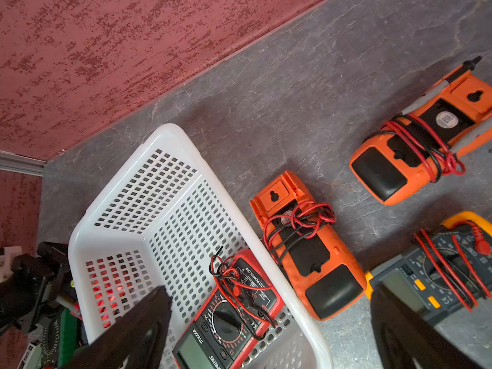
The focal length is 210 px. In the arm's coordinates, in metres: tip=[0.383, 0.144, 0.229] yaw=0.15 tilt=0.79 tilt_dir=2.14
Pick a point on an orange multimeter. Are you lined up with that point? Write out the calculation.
Orange multimeter: at (322, 271)
Spot straight below the gripper: (320, 261)
Gap right in the image ≈ 0.003 m
Gap up in the image ≈ -0.009 m
Image right, in the arm's axes = (cos(yaw), sin(yaw)) = (cos(0.15), sin(0.15)) = (0.989, 0.149)
Image up, in the arm's axes = (-sin(yaw), cos(yaw)) = (-0.149, 0.989)
Move = gap right × image right + gap up × image up = 0.003 × (0.989, 0.149) + (-0.009) × (-0.149, 0.989) = (0.004, -0.008) m
Target = tip + move = (0.383, 0.144) + (0.004, -0.008) = (0.387, 0.136) m
Length of the move = √(0.004² + (-0.008)²) = 0.009 m
Lined up (within 0.02 m)? 0.009 < 0.02, so yes
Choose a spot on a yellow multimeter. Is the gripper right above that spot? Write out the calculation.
Yellow multimeter: at (429, 275)
Spot straight below the gripper: (320, 261)
Gap right in the image ≈ 0.108 m
Gap up in the image ≈ -0.011 m
Image right, in the arm's axes = (cos(yaw), sin(yaw)) = (cos(0.15), sin(0.15)) = (0.989, 0.149)
Image up, in the arm's axes = (-sin(yaw), cos(yaw)) = (-0.149, 0.989)
Move = gap right × image right + gap up × image up = 0.108 × (0.989, 0.149) + (-0.011) × (-0.149, 0.989) = (0.108, 0.005) m
Target = tip + move = (0.383, 0.144) + (0.108, 0.005) = (0.491, 0.149) m
Length of the move = √(0.108² + 0.005²) = 0.108 m
Lined up (within 0.02 m)? 0.108 ≥ 0.02, so no
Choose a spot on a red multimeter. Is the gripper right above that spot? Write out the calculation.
Red multimeter: at (218, 341)
Spot straight below the gripper: (320, 261)
Gap right in the image ≈ -0.141 m
Gap up in the image ≈ -0.102 m
Image right, in the arm's axes = (cos(yaw), sin(yaw)) = (cos(0.15), sin(0.15)) = (0.989, 0.149)
Image up, in the arm's axes = (-sin(yaw), cos(yaw)) = (-0.149, 0.989)
Move = gap right × image right + gap up × image up = -0.141 × (0.989, 0.149) + (-0.102) × (-0.149, 0.989) = (-0.124, -0.122) m
Target = tip + move = (0.383, 0.144) + (-0.124, -0.122) = (0.259, 0.022) m
Length of the move = √((-0.124)² + (-0.122)²) = 0.174 m
Lined up (within 0.02 m)? 0.174 ≥ 0.02, so no
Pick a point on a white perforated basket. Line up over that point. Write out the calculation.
White perforated basket: at (162, 217)
Spot straight below the gripper: (320, 261)
Gap right in the image ≈ -0.299 m
Gap up in the image ≈ 0.056 m
Image right, in the arm's axes = (cos(yaw), sin(yaw)) = (cos(0.15), sin(0.15)) = (0.989, 0.149)
Image up, in the arm's axes = (-sin(yaw), cos(yaw)) = (-0.149, 0.989)
Move = gap right × image right + gap up × image up = -0.299 × (0.989, 0.149) + 0.056 × (-0.149, 0.989) = (-0.304, 0.011) m
Target = tip + move = (0.383, 0.144) + (-0.304, 0.011) = (0.079, 0.155) m
Length of the move = √((-0.304)² + 0.011²) = 0.304 m
Lined up before moving (within 0.02 m)? 0.304 ≥ 0.02, so no
